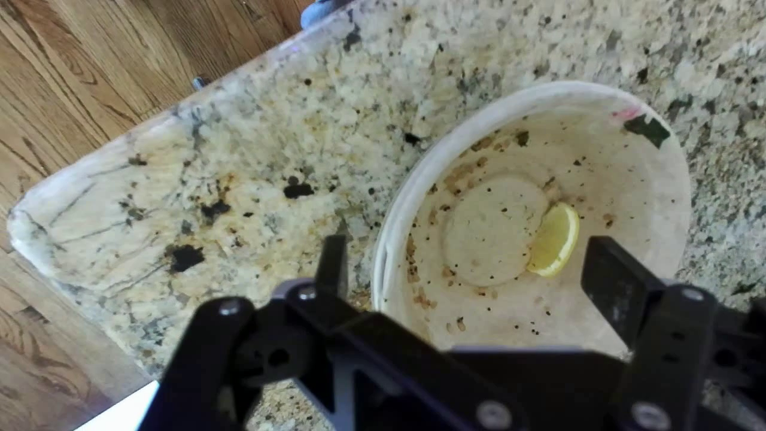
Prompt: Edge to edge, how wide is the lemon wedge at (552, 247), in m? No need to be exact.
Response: 0.03 m

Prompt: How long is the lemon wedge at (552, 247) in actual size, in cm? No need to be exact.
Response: 5 cm

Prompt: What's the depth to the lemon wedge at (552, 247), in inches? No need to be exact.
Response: 12 in

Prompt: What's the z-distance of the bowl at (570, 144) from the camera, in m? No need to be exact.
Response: 0.28 m

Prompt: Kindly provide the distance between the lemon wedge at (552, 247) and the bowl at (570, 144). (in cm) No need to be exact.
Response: 7 cm

